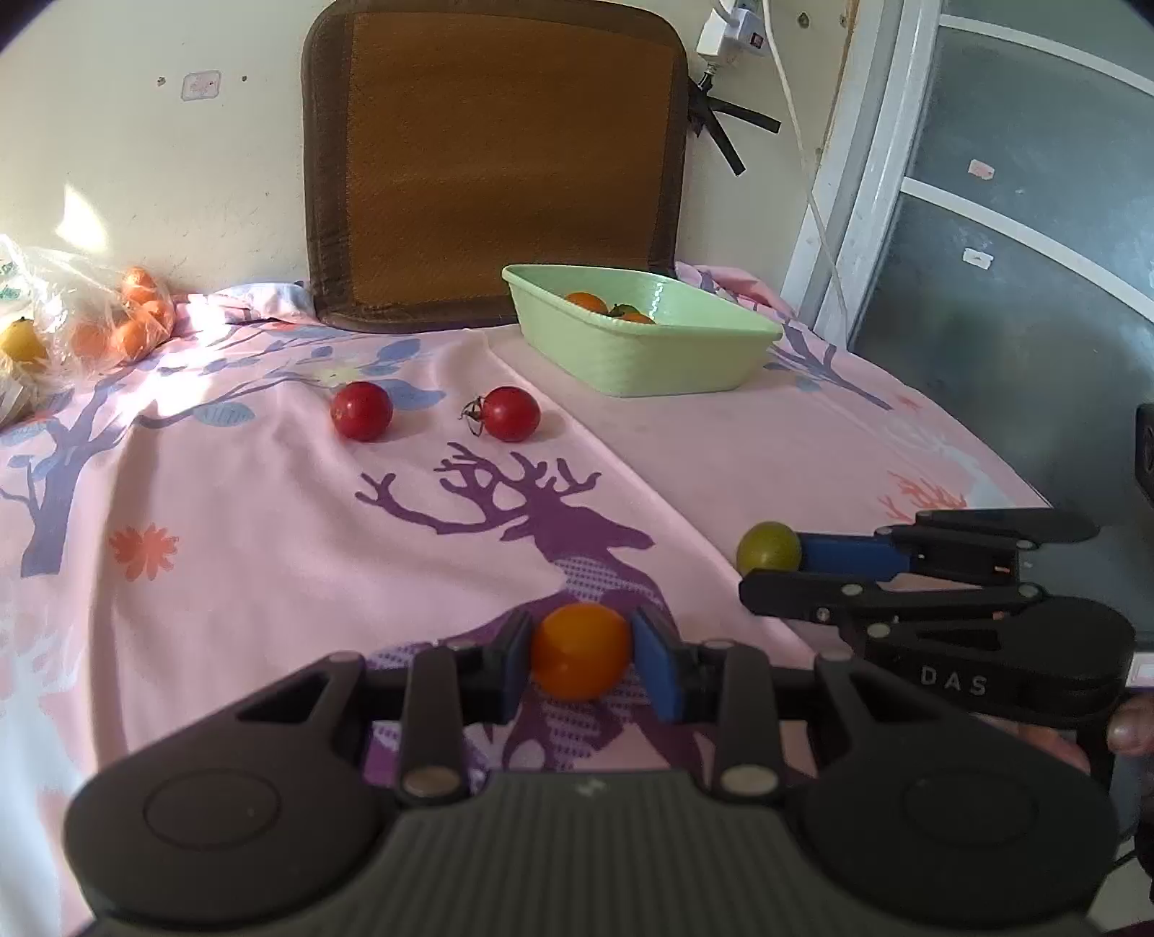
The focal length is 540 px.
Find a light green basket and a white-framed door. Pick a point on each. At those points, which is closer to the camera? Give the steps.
Light green basket: at (650, 361), depth ≈ 31.1 cm
White-framed door: at (1010, 289), depth ≈ 44.3 cm
Comparison: 31.1 < 44.3
Answer: light green basket
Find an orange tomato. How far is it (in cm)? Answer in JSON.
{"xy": [578, 649], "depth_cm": 13.4}
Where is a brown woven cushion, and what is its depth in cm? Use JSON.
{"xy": [498, 159], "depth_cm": 40.7}
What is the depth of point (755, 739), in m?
0.068
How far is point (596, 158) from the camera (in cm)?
44.5
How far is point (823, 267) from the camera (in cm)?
66.1
